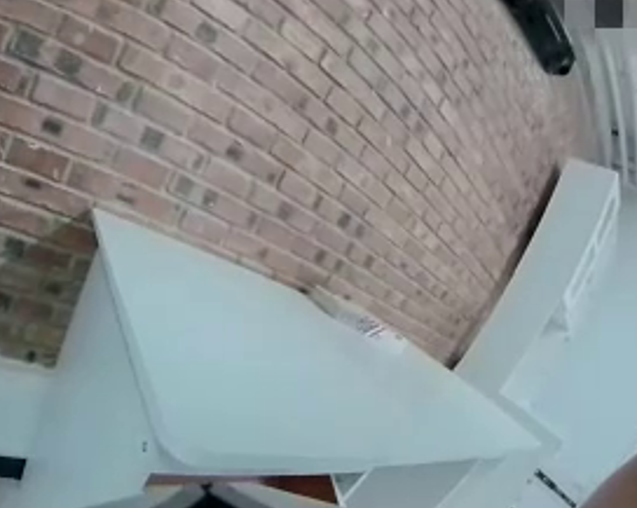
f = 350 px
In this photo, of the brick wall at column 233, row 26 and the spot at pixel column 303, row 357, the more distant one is the brick wall at column 233, row 26.
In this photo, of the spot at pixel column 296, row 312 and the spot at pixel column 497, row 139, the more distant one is the spot at pixel column 497, row 139.
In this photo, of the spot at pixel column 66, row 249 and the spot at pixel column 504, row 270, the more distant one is the spot at pixel column 504, row 270.
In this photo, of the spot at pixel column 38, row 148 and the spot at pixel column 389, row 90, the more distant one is the spot at pixel column 389, row 90.
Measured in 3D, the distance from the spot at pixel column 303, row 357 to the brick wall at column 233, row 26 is 0.639 meters.
